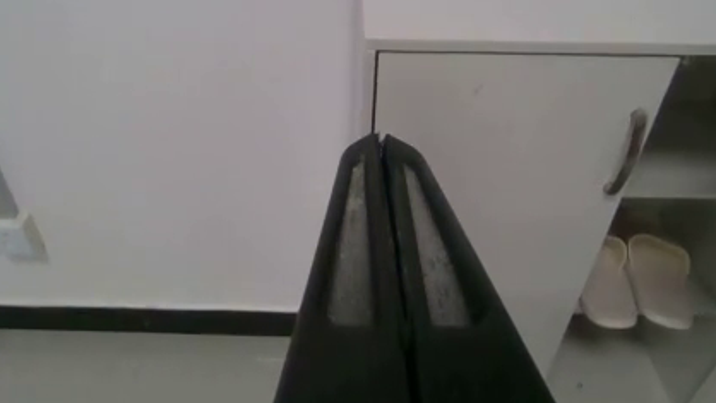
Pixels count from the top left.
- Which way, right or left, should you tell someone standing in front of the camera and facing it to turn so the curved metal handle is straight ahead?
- left
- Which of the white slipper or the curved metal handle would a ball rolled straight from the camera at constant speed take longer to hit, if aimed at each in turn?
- the white slipper
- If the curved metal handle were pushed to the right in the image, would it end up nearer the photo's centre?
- no
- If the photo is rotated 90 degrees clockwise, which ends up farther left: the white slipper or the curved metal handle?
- the white slipper
